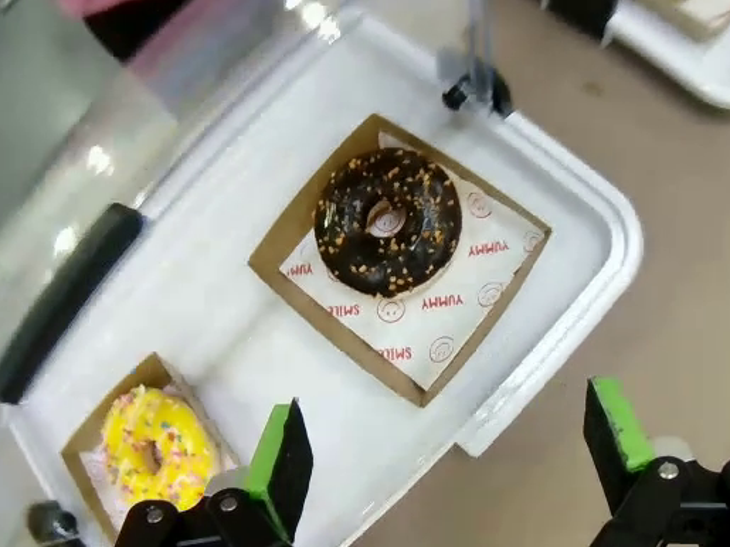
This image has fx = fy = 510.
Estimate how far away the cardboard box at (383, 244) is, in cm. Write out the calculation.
Actual size ~ 14.7 cm
Edges: (305, 187), (494, 325)
Size in pixels = sqrt((494 - 305)**2 + (325 - 187)**2) = 234 px
Depth = focal length * actual size / size in pixels = 510 * 14.7 / 234 = 32.0 cm
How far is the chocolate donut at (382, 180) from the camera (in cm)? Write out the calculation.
Actual size ~ 9.0 cm
Edges: (318, 245), (458, 199)
Size in pixels = sqrt((458 - 318)**2 + (245 - 199)**2) = 147 px
Depth = focal length * actual size / size in pixels = 510 * 9.0 / 147 = 31.2 cm
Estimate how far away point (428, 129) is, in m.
0.354
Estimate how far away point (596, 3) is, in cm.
33.2
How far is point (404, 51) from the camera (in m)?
0.351
